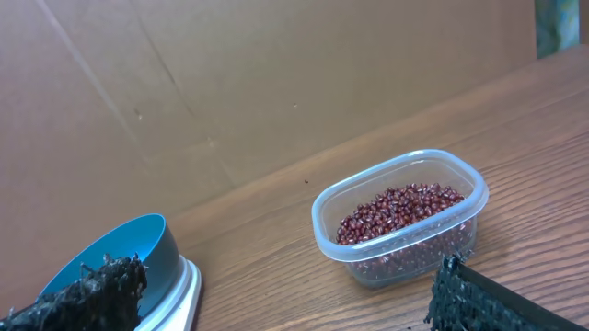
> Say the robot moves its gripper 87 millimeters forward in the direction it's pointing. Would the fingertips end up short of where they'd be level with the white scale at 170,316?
Yes
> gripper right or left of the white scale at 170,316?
Right
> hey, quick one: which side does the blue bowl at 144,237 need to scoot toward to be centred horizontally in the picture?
Right
